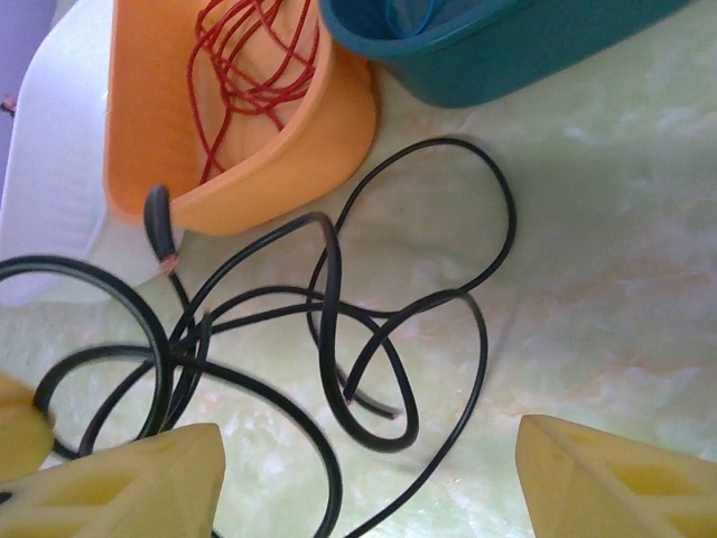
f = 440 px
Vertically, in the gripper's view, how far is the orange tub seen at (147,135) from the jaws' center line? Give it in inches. up by 1.3
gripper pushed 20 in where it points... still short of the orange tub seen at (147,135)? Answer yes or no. no
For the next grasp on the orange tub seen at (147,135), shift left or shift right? left
